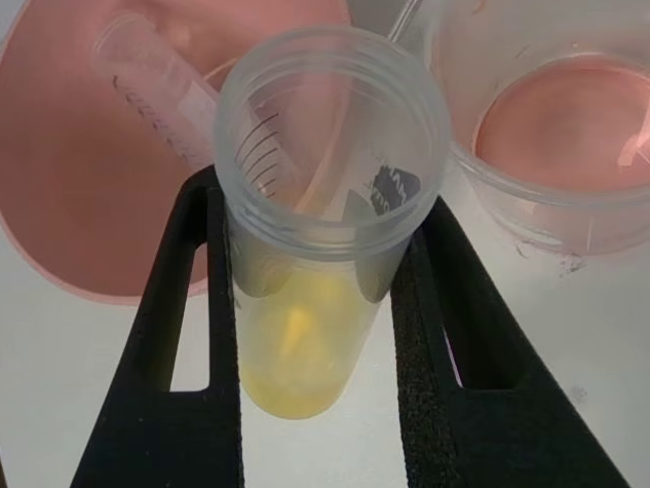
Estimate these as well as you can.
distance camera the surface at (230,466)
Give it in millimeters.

72 millimeters

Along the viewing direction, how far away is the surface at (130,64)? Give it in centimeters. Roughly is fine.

26 centimeters

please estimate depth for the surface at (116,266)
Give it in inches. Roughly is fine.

10 inches

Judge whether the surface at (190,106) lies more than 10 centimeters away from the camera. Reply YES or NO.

YES

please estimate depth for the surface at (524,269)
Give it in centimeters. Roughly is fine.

25 centimeters

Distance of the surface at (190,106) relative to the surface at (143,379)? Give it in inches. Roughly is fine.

8 inches

